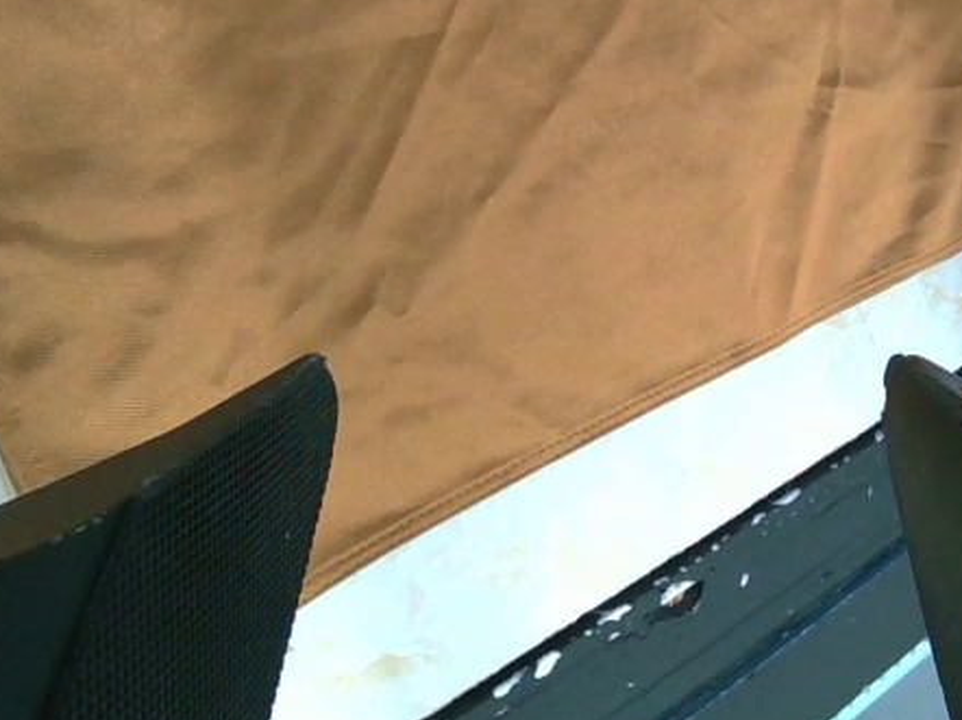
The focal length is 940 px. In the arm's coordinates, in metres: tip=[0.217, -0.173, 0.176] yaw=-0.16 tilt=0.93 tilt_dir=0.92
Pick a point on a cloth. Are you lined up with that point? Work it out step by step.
Cloth: pixel (462, 61)
Spot straight below the gripper: (324, 281)
Gap right in the picture ≈ 0.045 m
Gap up in the picture ≈ 0.069 m
Picture right, in the arm's axes = (cos(yaw), sin(yaw)) = (cos(-0.16), sin(-0.16)) = (0.987, -0.159)
Picture up, in the arm's axes = (-sin(yaw), cos(yaw)) = (0.159, 0.987)
Move = gap right · picture right + gap up · picture up = 0.045 · (0.987, -0.159) + 0.069 · (0.159, 0.987) = (0.055, 0.061) m
New position = tip + move = (0.217, -0.173) + (0.055, 0.061) = (0.272, -0.112) m
Length of the move = √(0.055² + 0.061²) = 0.082 m
Lined up (within 0.02 m)? 0.082 ≥ 0.02, so no
